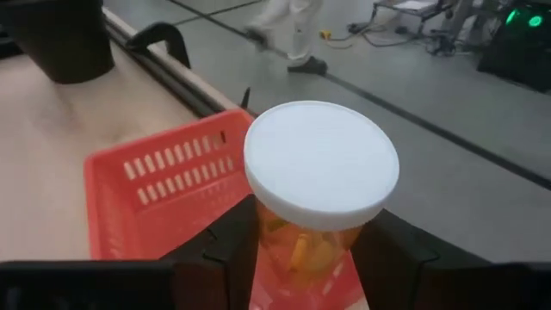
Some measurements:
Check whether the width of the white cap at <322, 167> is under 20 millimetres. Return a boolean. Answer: false
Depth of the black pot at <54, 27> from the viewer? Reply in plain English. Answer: The black pot at <54, 27> lies at roughly 298 millimetres from the camera.
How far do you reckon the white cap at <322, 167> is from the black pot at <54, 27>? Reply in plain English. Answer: The straight-line distance between the white cap at <322, 167> and the black pot at <54, 27> is 363 millimetres.
